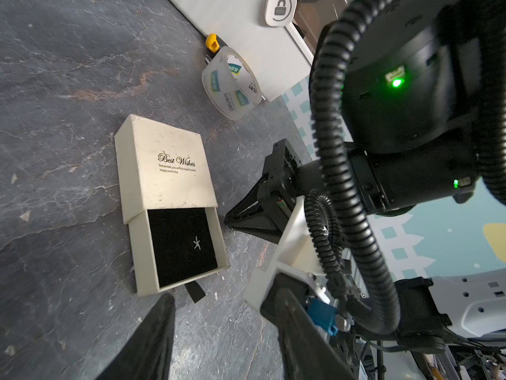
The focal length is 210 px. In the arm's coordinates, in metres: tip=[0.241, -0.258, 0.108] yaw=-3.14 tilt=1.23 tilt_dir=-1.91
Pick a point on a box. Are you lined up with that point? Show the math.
Box: pixel (168, 197)
Spot straight below the gripper: (131, 321)
Offset right in the picture ~ -0.007 m, ignoring height (the point only appears right of the landing spot because of the viewpoint)
Offset up in the picture ~ 0.079 m
Picture right, in the arm's axes = (cos(yaw), sin(yaw)) = (cos(-3.14), sin(-3.14)) = (-1.000, -0.002)
Picture up, in the arm's axes = (-sin(yaw), cos(yaw)) = (0.002, -1.000)
Move = offset right * picture right + offset up * picture up = -0.007 * (-1.000, -0.002) + 0.079 * (0.002, -1.000) = (0.007, -0.079) m
Goal = tip + move = (0.241, -0.258) + (0.007, -0.079) = (0.248, -0.337) m
Distance to move = sqrt(0.007**2 + (-0.079)**2) = 0.079 m
Lined up (within 0.02 m)? 0.079 >= 0.02, so no
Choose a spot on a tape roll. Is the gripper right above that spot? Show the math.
Tape roll: pixel (229, 81)
Spot straight below the gripper: (131, 321)
Offset right in the picture ~ 0.055 m
Offset up in the picture ~ 0.299 m
Picture right, in the arm's axes = (cos(yaw), sin(yaw)) = (cos(-3.14), sin(-3.14)) = (-1.000, -0.002)
Picture up, in the arm's axes = (-sin(yaw), cos(yaw)) = (0.002, -1.000)
Move = offset right * picture right + offset up * picture up = 0.055 * (-1.000, -0.002) + 0.299 * (0.002, -1.000) = (-0.054, -0.299) m
Goal = tip + move = (0.241, -0.258) + (-0.054, -0.299) = (0.187, -0.557) m
Distance to move = sqrt((-0.054)**2 + (-0.299)**2) = 0.304 m
Lined up (within 0.02 m)? 0.304 >= 0.02, so no
